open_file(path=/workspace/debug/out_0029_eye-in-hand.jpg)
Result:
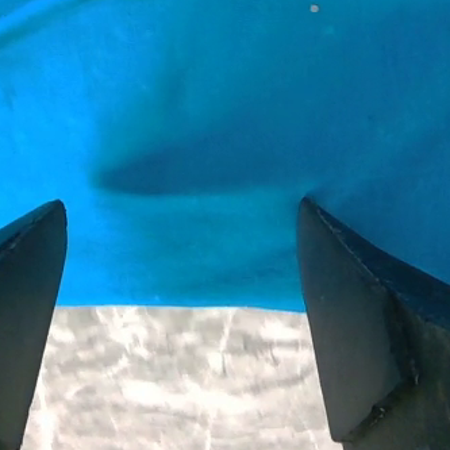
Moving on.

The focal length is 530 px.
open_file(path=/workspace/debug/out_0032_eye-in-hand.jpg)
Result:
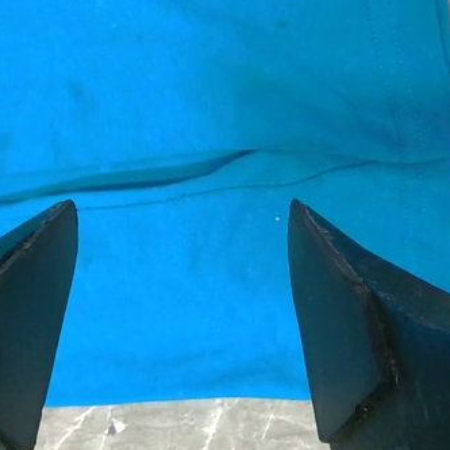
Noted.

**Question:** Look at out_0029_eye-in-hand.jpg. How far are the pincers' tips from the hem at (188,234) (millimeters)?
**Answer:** 14 millimeters

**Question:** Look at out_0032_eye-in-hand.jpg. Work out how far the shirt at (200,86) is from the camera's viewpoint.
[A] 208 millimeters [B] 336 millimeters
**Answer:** [A]

